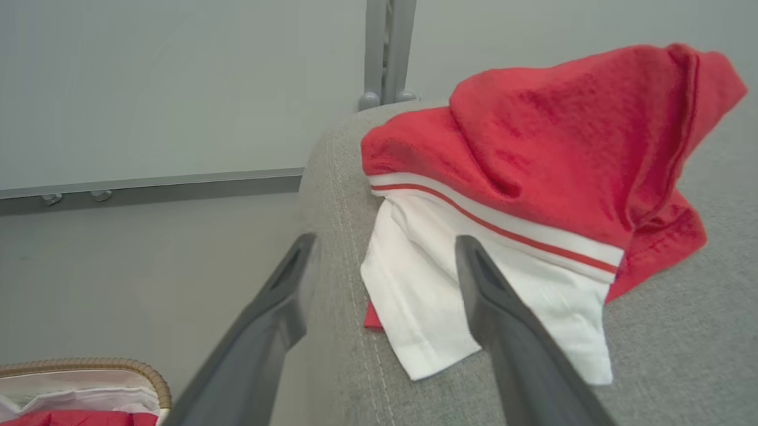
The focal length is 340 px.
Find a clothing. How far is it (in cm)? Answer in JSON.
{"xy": [533, 166], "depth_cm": 16.4}
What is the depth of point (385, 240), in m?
0.213
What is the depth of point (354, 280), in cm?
22.7
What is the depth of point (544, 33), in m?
0.613
